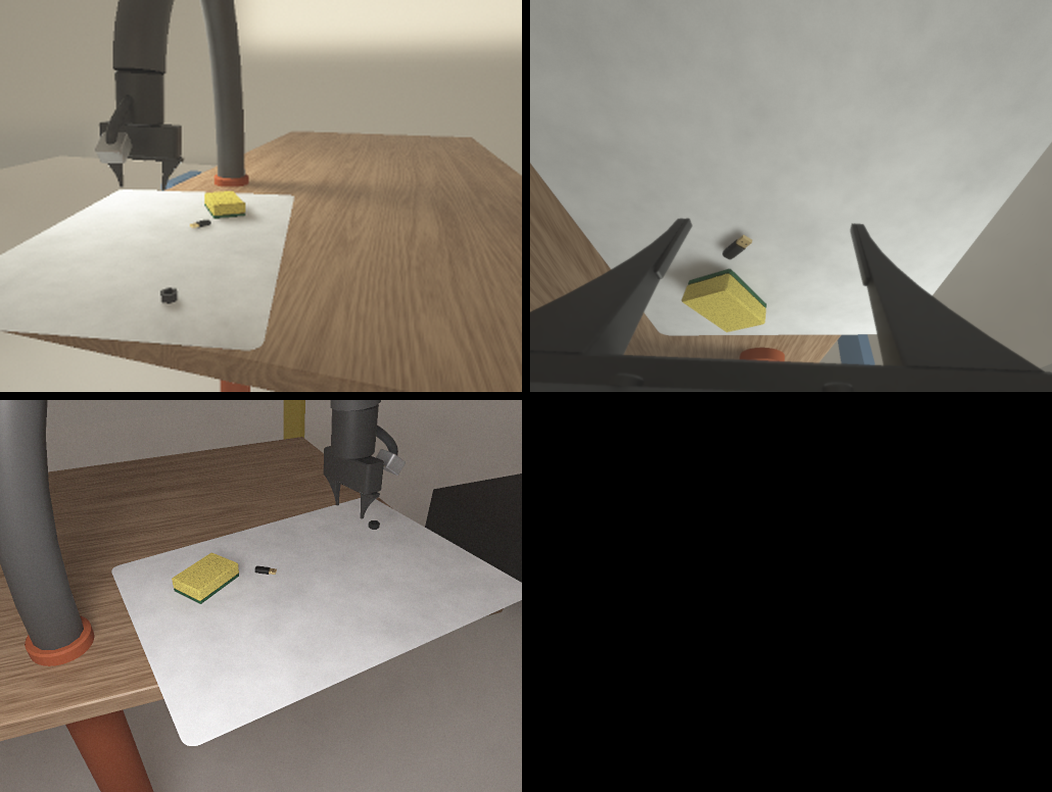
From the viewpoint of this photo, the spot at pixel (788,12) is 122 millimeters away.
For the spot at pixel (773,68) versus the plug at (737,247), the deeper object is the plug at (737,247).
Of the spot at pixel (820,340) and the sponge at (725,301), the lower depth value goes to the sponge at (725,301).
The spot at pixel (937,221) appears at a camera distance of 224 millimeters.
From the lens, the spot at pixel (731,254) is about 238 millimeters away.
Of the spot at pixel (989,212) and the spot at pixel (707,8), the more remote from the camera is the spot at pixel (989,212).
